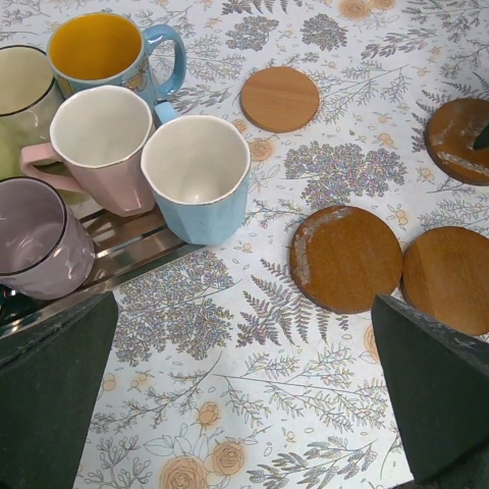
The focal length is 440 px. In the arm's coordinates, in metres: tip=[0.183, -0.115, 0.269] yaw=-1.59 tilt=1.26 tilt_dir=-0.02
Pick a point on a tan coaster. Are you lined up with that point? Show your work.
Tan coaster: at (344, 250)
Going straight down, the gripper lands at: (246, 382)
Offset right in the image ≈ 0.095 m
Offset up in the image ≈ 0.123 m
Image right, in the arm's axes = (cos(yaw), sin(yaw)) = (cos(-1.59), sin(-1.59)) = (-0.019, -1.000)
Image up, in the arm's axes = (-sin(yaw), cos(yaw)) = (1.000, -0.019)
Move = offset right × image right + offset up × image up = 0.095 × (-0.019, -1.000) + 0.123 × (1.000, -0.019) = (0.121, -0.097) m
Goal = tip + move = (0.183, -0.115) + (0.121, -0.097) = (0.304, -0.212) m
Length of the move = √(0.121² + (-0.097)²) = 0.155 m
Lined up (within 0.02 m)? 0.155 ≥ 0.02, so no
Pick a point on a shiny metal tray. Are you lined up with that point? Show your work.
Shiny metal tray: at (138, 245)
Going straight down, the gripper lands at: (246, 382)
Offset right in the image ≈ -0.110 m
Offset up in the image ≈ 0.131 m
Image right, in the arm's axes = (cos(yaw), sin(yaw)) = (cos(-1.59), sin(-1.59)) = (-0.019, -1.000)
Image up, in the arm's axes = (-sin(yaw), cos(yaw)) = (1.000, -0.019)
Move = offset right × image right + offset up × image up = -0.110 × (-0.019, -1.000) + 0.131 × (1.000, -0.019) = (0.133, 0.108) m
Goal = tip + move = (0.183, -0.115) + (0.133, 0.108) = (0.316, -0.007) m
Length of the move = √(0.133² + 0.108²) = 0.171 m
Lined up (within 0.02 m)? 0.171 ≥ 0.02, so no
